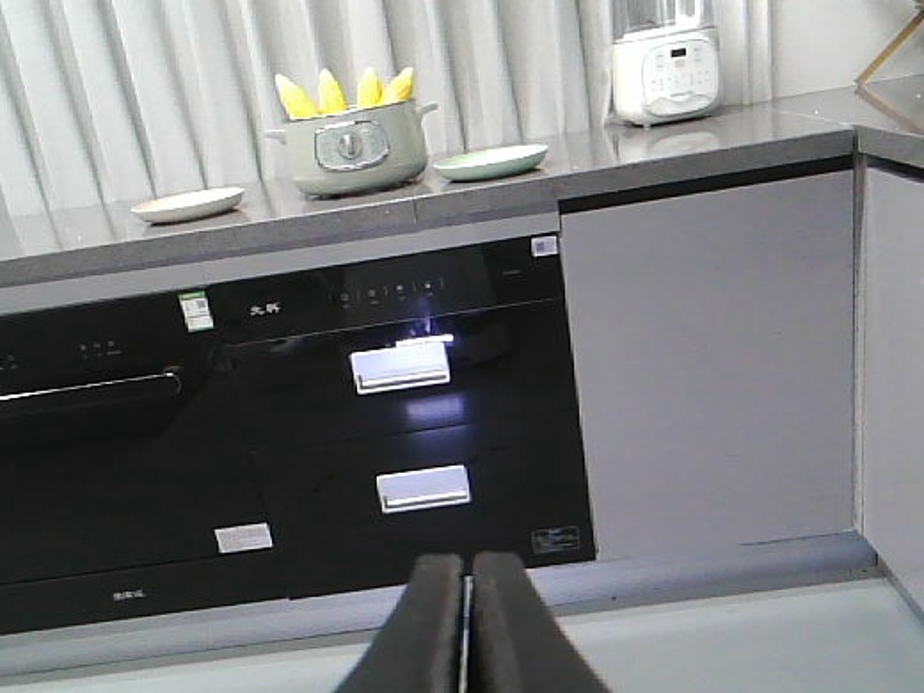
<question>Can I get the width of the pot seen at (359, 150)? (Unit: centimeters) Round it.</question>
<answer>13 centimeters.</answer>
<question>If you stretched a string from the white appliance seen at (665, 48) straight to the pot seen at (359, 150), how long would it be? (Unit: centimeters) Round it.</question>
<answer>66 centimeters.</answer>
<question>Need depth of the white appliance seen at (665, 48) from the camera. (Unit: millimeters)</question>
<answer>1699 millimeters.</answer>
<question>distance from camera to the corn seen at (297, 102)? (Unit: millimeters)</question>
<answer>1540 millimeters.</answer>
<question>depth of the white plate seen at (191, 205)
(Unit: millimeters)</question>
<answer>1498 millimeters.</answer>
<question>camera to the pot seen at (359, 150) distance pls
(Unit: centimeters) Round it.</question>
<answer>144 centimeters.</answer>
